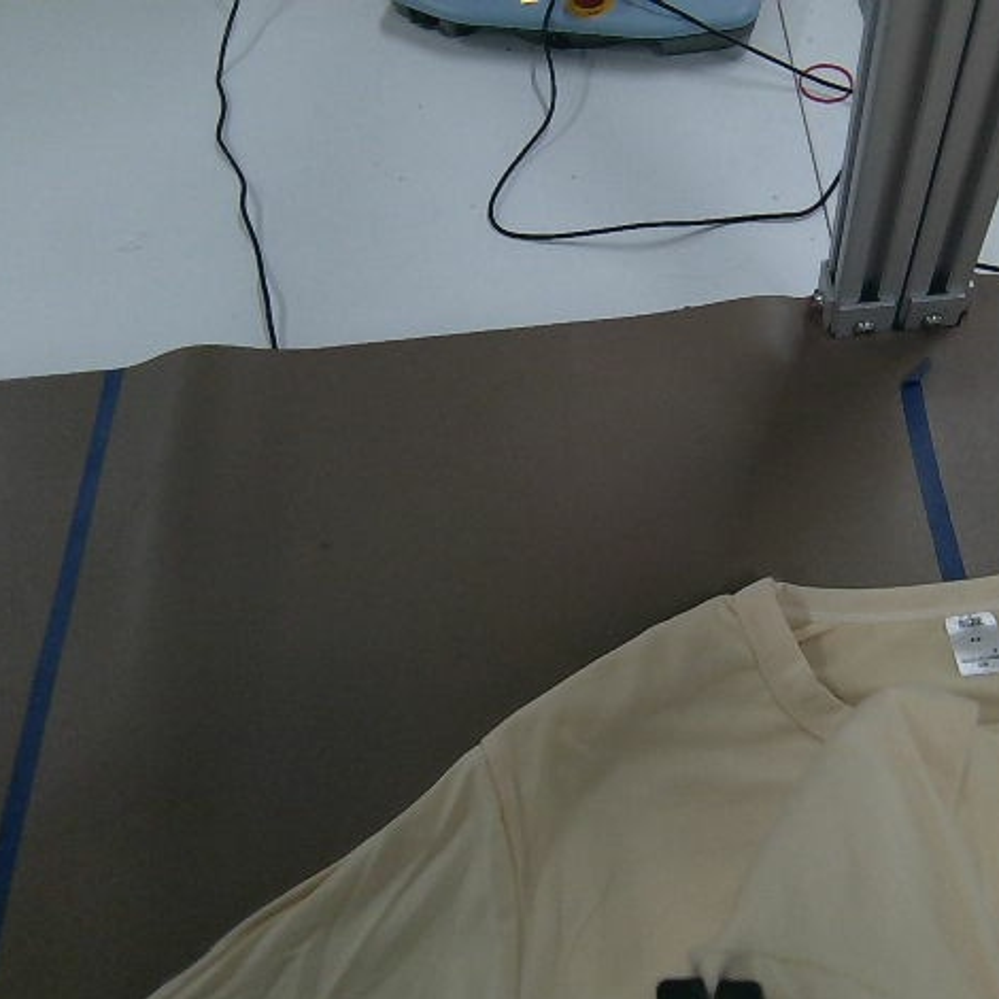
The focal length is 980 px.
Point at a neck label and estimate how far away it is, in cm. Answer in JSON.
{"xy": [972, 640], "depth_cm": 40.5}
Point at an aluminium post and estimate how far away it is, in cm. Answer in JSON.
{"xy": [908, 147], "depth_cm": 38.4}
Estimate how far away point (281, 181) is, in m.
0.725
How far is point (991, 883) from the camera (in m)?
0.352
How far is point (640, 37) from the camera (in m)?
0.749
